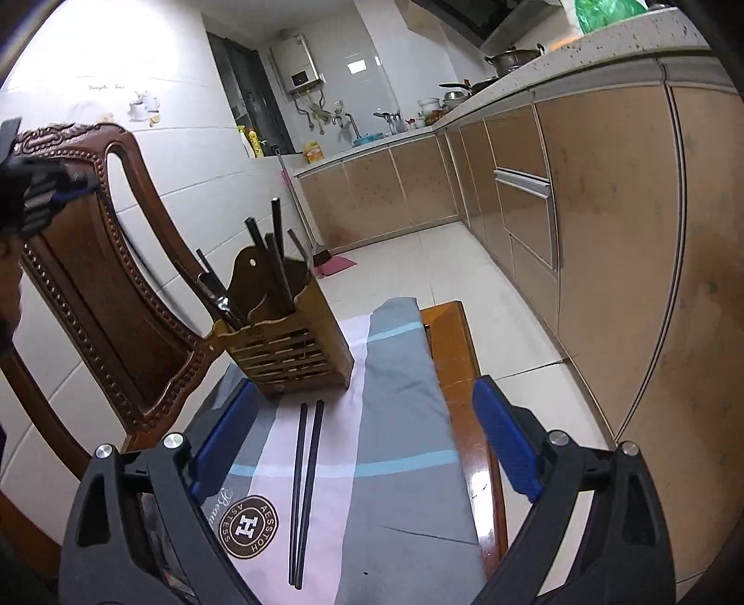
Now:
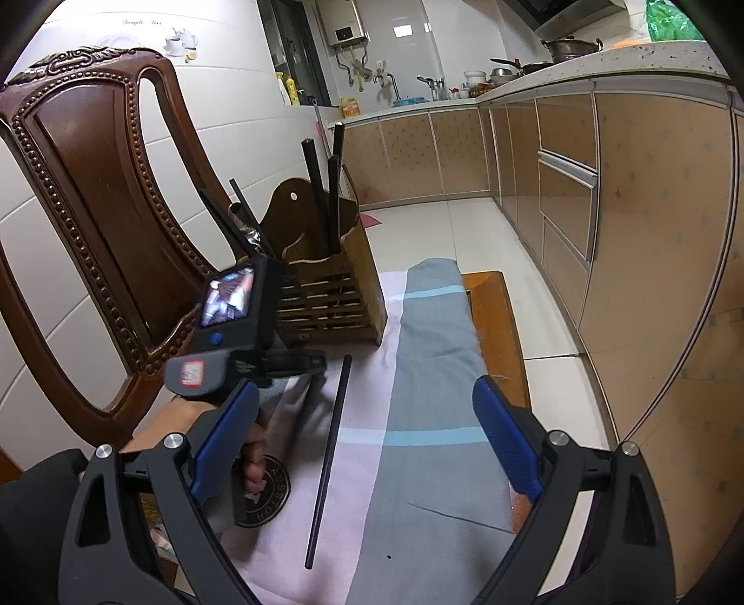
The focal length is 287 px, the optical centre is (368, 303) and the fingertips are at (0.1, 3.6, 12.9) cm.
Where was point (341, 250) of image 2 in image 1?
[296, 309]
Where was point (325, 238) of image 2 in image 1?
[282, 300]
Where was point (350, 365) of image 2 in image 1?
[323, 408]
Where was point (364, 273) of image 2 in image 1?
[323, 326]
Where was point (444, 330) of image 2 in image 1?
[404, 366]
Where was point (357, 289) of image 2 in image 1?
[317, 341]
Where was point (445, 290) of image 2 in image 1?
[405, 328]
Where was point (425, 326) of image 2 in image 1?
[387, 365]
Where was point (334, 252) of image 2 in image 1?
[290, 311]
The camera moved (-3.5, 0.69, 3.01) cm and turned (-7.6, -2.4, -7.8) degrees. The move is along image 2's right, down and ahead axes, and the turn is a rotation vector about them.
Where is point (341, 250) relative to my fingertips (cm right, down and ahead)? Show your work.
Match in image 1: (296, 309)
Lens distortion: small
Corrected for the turn = (296, 309) rotated by (7.6, 2.4, 7.8) degrees = (311, 262)
Disparity in x = 311 - 341 = -30 px
Pixels from centre = 311 - 368 = -57 px
Depth = (focal length * move right - pixels from centre * move ahead) / disparity = (287 * (-3.5) - (-57) * 3.01) / (-30) = (-1004.5 - (-171.57)) / (-30) = -832.93 / (-30) = 27.8 cm
Right of the camera = (x - centre x) * depth / focal length = (341 - 368) * 27.8 / 287 = -2.6 cm
Down from the camera = (y - centre y) * depth / focal length = (250 - 303) * 27.8 / 287 = -5.1 cm
From the fingertips = (right, down, depth) - fingertips = (-2.6, -5.1, 27.8) - (0.1, 3.6, 12.9) = (-2.7, -8.7, 14.9) cm
Would closing now pinch that exact spot? no
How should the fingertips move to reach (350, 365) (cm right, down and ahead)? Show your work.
Match in image 1: (323, 408)
Lens distortion: too large to triangulate
Depth by eye ~ 32.2 cm
Right of the camera = (x - centre x) * depth / focal length = (350 - 368) * 32.2 / 287 = -2.0 cm
Down from the camera = (y - centre y) * depth / focal length = (365 - 303) * 32.2 / 287 = 7.0 cm
From the fingertips = (right, down, depth) - fingertips = (-2.0, 7.0, 32.2) - (0.1, 3.6, 12.9) = (-2.1, 3.4, 19.3) cm
Would closing now pinch that exact spot? no
